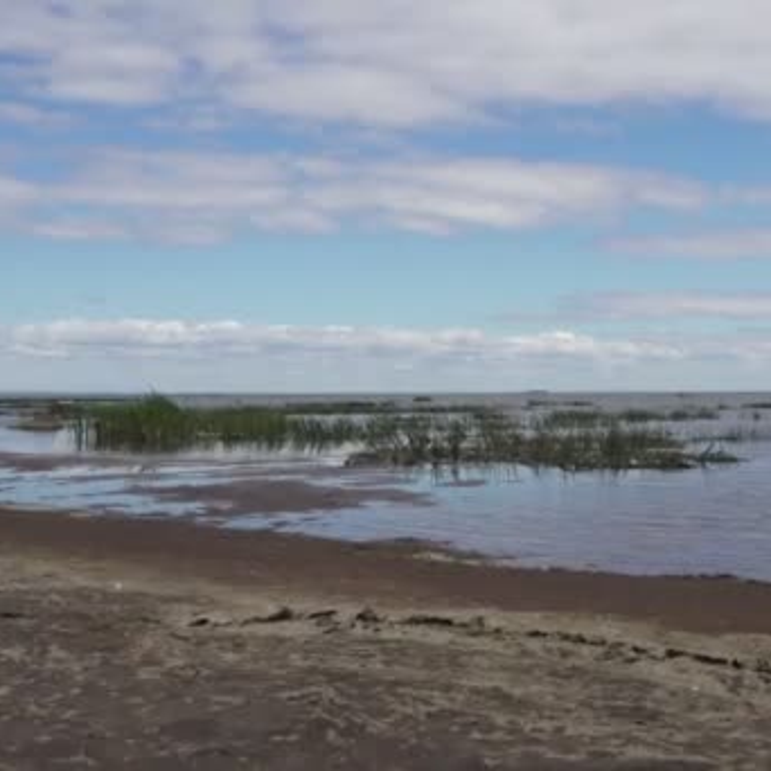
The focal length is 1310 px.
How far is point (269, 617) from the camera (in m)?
9.602
